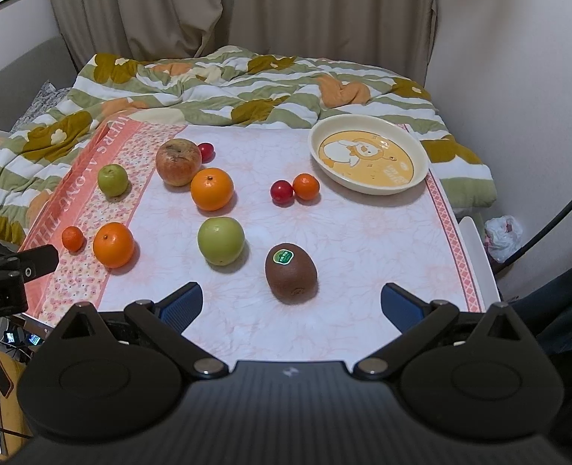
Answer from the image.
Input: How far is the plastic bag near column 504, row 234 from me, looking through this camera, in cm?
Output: 67.9
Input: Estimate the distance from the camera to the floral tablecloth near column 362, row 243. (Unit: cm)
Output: 34.7
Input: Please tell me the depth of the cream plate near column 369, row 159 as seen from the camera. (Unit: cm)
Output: 44.1
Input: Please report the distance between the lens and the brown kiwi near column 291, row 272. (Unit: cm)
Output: 27.9
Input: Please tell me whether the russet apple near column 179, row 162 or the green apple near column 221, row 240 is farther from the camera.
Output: russet apple
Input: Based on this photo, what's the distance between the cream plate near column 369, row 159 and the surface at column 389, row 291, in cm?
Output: 35.9
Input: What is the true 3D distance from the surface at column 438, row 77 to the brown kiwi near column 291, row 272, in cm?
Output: 135.0
